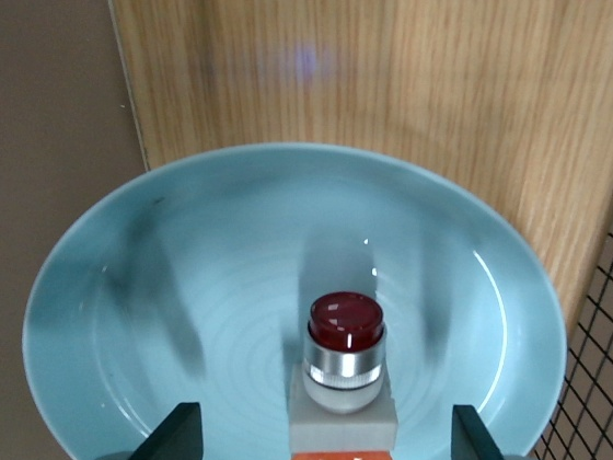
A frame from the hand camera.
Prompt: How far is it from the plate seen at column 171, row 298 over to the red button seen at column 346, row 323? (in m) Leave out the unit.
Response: 0.064

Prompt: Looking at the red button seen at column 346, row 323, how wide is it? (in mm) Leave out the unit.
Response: 23

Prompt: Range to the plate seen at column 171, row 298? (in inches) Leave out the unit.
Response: 5.8

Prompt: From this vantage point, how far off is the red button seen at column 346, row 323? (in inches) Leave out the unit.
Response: 5.1

